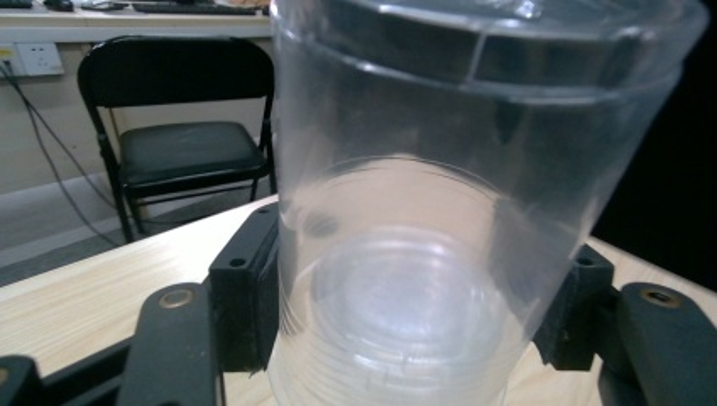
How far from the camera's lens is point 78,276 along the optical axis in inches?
12.66

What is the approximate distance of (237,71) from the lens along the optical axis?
0.876m

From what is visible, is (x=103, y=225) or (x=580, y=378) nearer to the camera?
(x=580, y=378)

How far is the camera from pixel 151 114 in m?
1.215

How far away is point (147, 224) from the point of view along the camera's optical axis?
49.43 inches

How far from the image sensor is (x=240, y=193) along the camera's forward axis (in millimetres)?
1491

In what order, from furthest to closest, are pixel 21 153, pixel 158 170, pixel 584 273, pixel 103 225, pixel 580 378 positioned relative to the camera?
pixel 103 225 > pixel 21 153 > pixel 158 170 > pixel 580 378 > pixel 584 273

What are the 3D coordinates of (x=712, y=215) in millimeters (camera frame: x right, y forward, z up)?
(503, 514, -19)

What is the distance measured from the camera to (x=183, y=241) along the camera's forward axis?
0.376 m

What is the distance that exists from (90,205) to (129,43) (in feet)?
2.351

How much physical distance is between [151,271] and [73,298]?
2.34 inches

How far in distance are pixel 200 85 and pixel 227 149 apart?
0.788 ft

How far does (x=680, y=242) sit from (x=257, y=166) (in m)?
0.944

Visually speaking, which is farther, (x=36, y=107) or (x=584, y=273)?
(x=36, y=107)

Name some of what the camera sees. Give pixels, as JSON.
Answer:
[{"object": "top cup", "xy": [457, 203]}]

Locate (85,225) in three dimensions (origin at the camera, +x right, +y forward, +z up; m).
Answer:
(-0.905, 1.209, -0.078)

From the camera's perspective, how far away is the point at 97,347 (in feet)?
0.875

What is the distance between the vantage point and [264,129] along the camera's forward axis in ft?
3.548
